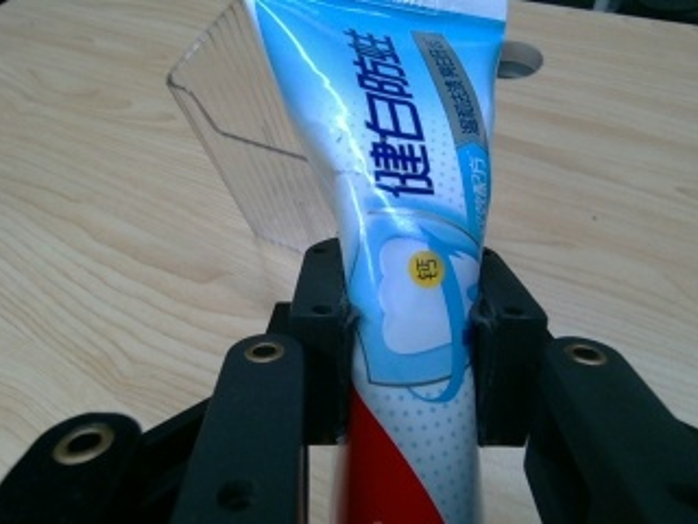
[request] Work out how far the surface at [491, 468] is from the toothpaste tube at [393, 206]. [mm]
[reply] 153
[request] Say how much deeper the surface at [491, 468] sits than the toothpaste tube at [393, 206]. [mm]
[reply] 109
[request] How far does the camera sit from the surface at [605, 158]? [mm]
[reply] 280
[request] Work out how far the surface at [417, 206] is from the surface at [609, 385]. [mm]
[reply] 41
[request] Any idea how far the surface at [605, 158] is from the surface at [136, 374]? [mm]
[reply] 290
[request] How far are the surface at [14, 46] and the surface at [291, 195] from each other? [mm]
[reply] 429
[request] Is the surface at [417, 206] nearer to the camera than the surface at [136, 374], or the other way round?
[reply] surface at [417, 206]
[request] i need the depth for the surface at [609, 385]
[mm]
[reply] 66
